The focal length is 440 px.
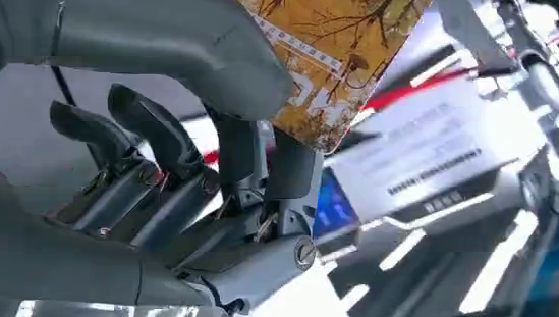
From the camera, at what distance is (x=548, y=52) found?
1754mm

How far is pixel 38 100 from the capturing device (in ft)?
7.48

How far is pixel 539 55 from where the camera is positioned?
1.74 m

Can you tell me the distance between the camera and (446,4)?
3133 mm

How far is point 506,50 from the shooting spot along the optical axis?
296.5cm

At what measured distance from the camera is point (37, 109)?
233.8cm
